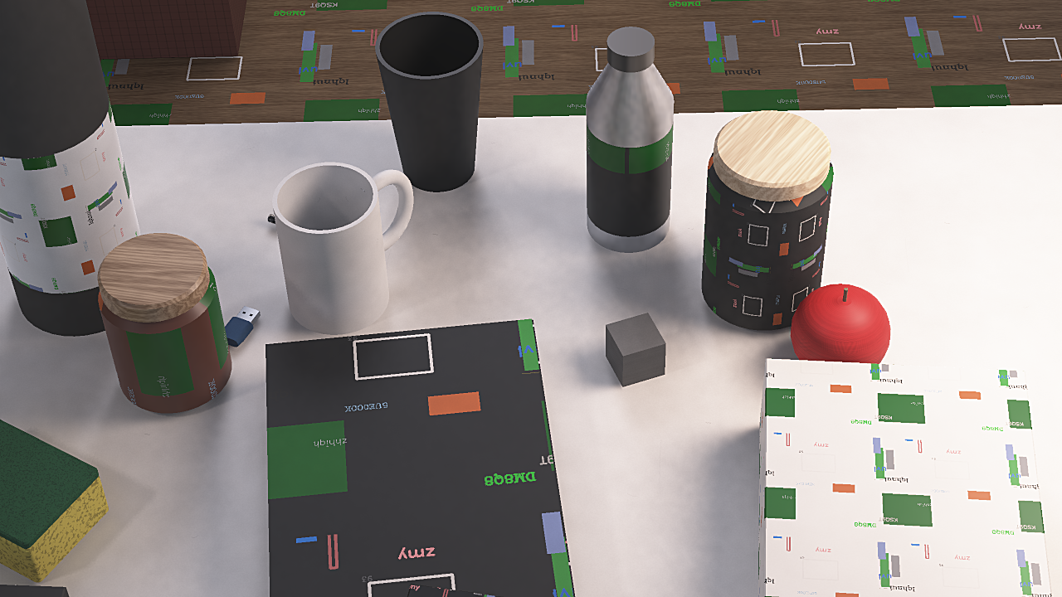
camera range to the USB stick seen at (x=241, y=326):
1.26 metres.
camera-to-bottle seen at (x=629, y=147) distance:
1.24 metres.
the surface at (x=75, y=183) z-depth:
1.18 metres.
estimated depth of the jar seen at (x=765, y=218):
1.18 metres.
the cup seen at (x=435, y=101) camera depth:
1.29 metres.
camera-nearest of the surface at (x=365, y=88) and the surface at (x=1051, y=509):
The surface at (x=1051, y=509).
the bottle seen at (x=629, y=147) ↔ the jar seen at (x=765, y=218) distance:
0.11 metres.
